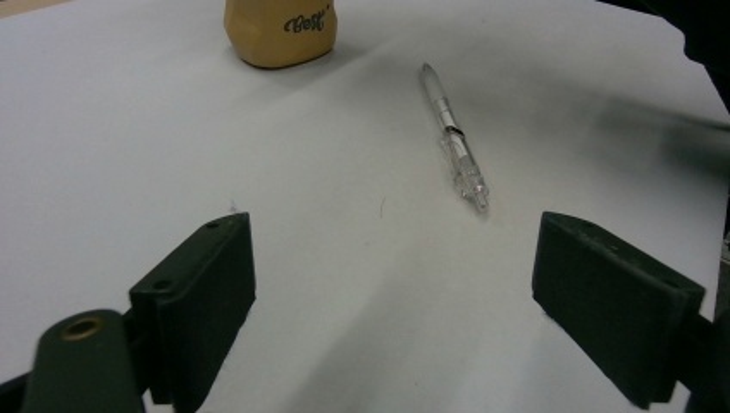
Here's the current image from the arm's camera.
Query: What's the range from the camera to the pen at (453, 138)? Round it.
Result: around 9 inches
Query: Estimate the distance between the camera and the cup at (281, 31). Round it.
Result: around 10 inches
Query: Compared with the point at (23, 363), is the point at (124, 126) closer to the camera?
Result: no
Query: Range to the point at (52, 95)? Round it.
Result: around 9 inches
